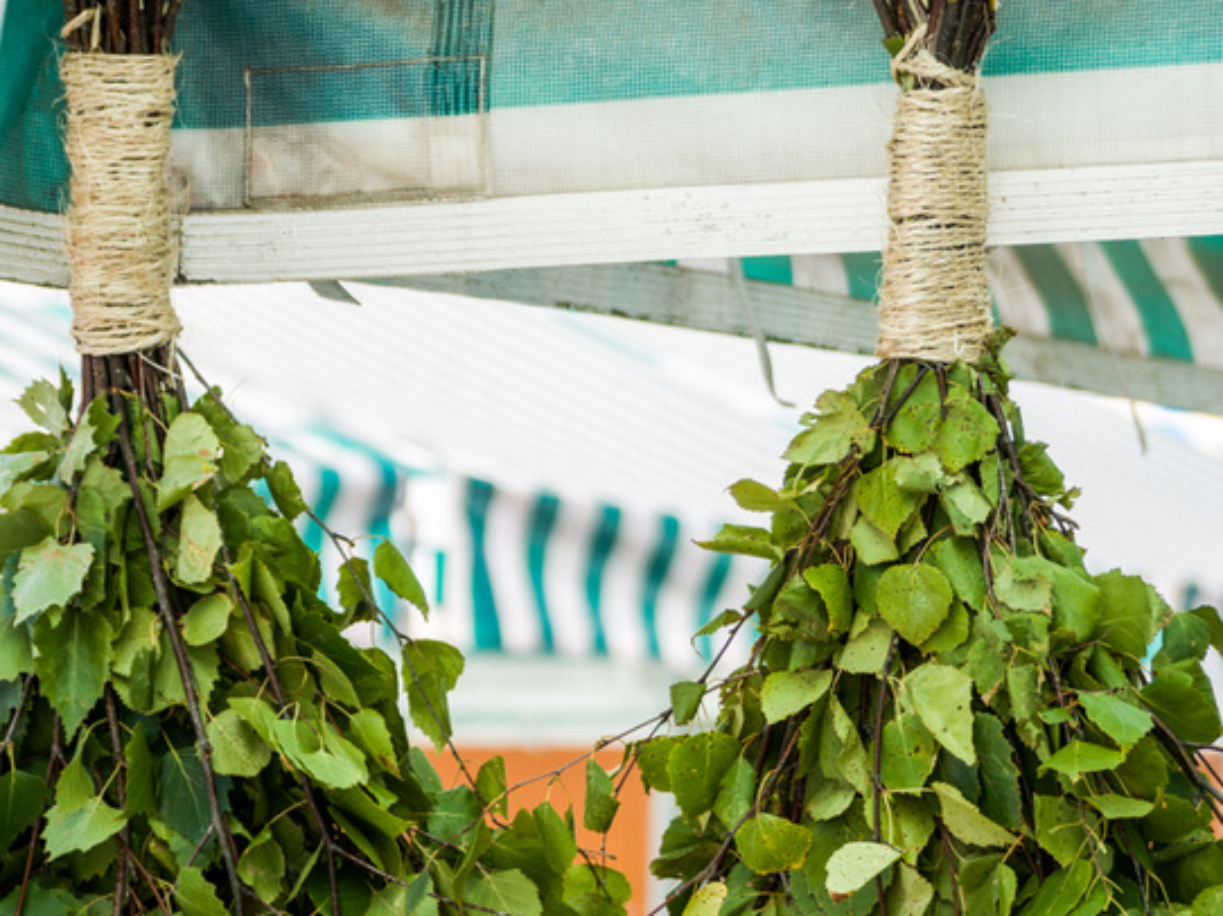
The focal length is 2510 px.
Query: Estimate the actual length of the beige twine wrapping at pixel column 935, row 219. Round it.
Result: 12 cm
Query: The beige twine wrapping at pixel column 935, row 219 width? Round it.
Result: 4 cm
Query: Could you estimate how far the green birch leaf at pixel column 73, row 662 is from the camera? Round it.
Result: 102 cm
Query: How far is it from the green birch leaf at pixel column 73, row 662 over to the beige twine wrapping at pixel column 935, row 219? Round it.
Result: 39 cm
